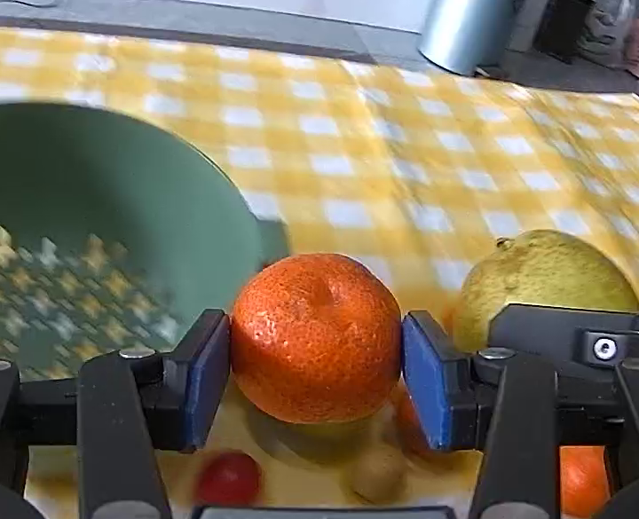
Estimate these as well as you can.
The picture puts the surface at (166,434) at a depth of 108 millimeters.
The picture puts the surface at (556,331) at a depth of 159 millimeters.
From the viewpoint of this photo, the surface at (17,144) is 320 millimeters away.
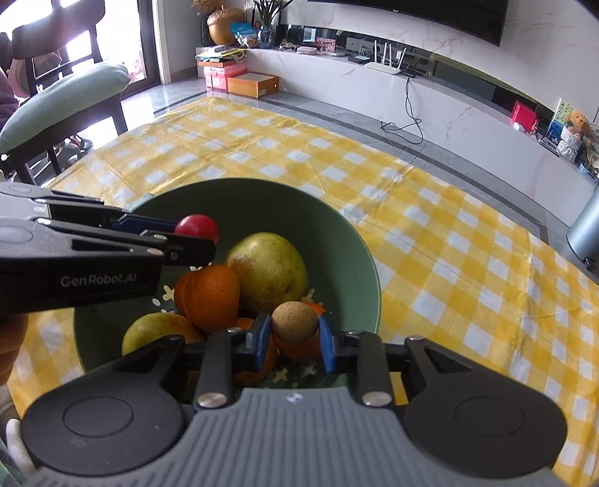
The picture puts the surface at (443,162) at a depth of 1244 millimeters.
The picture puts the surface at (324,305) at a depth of 222 millimeters.
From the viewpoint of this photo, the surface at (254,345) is 100 millimeters away.
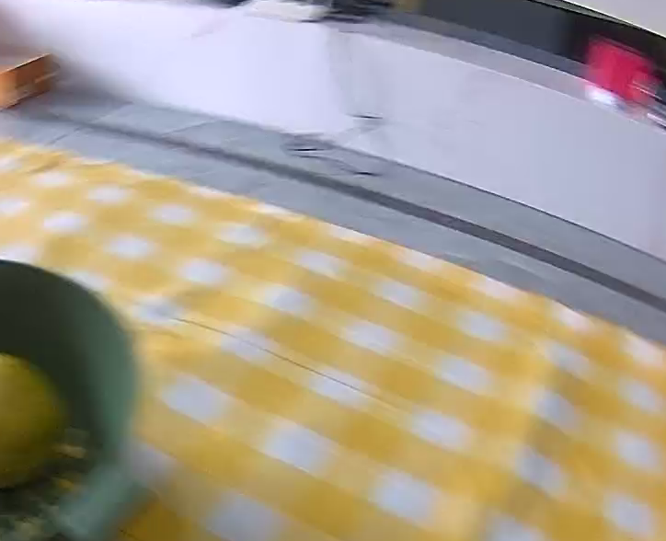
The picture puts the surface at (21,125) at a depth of 1719 millimeters.
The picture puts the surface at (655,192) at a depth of 1542 millimeters.
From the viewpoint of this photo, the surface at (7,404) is 276 millimeters away.
